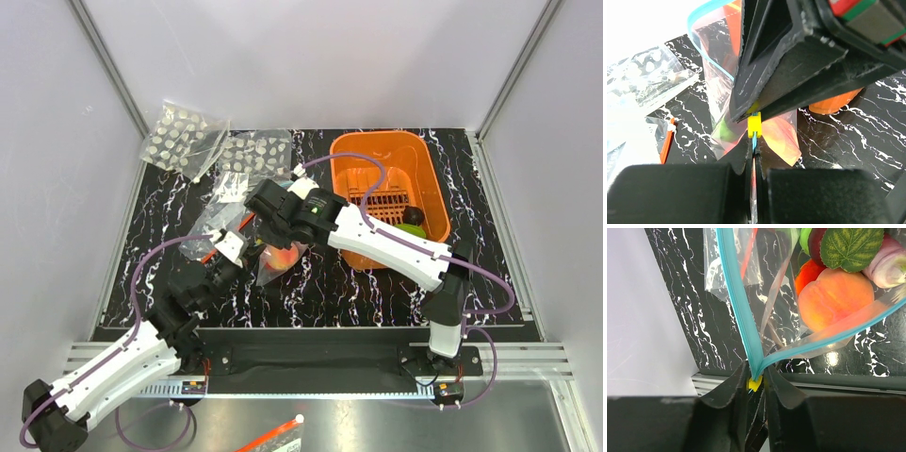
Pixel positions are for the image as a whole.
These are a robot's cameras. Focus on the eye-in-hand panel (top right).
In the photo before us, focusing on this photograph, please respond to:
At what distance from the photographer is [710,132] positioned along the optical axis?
1.243 ft

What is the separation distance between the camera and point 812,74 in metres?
0.066

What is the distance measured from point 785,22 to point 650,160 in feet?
1.210

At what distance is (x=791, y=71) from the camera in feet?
0.213

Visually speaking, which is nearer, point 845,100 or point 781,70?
point 781,70

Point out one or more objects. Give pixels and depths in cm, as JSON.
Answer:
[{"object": "yellow slider", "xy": [754, 126], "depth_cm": 12.0}]

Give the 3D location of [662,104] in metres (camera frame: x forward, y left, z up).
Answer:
(0.429, 0.225, 0.024)

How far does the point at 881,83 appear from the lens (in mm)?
449

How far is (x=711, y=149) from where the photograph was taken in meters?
0.357

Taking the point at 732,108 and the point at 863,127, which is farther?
the point at 863,127

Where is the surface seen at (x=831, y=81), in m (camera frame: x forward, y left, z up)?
(0.083, -0.034, 0.015)

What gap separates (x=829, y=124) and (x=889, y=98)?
0.557 ft

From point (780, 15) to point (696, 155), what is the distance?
13.05 inches

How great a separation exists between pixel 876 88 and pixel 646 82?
57.3 cm

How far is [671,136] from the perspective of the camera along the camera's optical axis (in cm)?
37.3

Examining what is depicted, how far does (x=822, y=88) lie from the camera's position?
0.086 meters

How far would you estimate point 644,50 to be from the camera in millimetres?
530

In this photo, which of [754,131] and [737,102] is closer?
[737,102]
